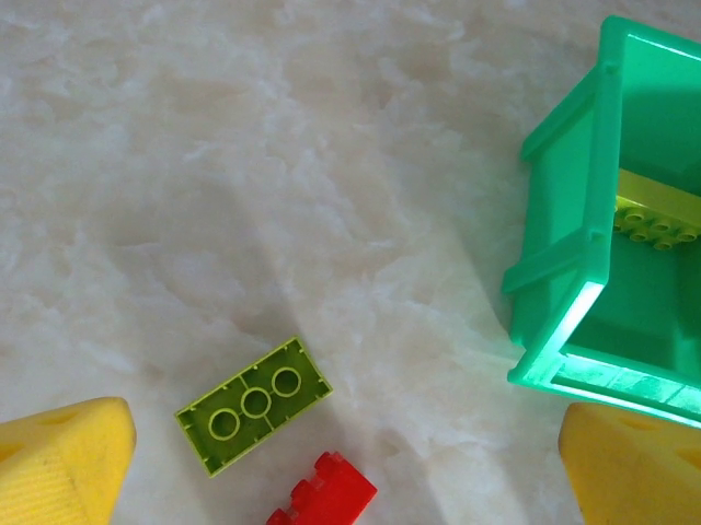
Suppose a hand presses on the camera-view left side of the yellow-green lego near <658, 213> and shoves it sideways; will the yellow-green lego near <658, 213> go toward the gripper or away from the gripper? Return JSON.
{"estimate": "away from the gripper"}
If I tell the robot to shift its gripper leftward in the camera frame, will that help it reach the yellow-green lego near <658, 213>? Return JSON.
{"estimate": "no"}
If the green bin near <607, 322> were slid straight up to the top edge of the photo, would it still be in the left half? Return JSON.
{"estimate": "no"}
